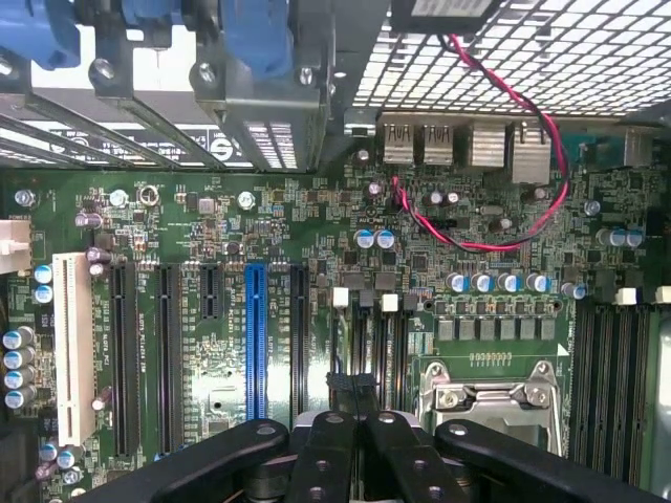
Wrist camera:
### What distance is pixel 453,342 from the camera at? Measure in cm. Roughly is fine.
21 cm.

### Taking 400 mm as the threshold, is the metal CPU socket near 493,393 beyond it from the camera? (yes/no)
No.

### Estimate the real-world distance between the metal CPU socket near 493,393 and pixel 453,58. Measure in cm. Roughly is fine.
16 cm.

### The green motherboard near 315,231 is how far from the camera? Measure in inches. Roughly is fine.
8 in.

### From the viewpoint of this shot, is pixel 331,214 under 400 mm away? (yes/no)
Yes.

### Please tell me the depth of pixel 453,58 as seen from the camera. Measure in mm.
112 mm.

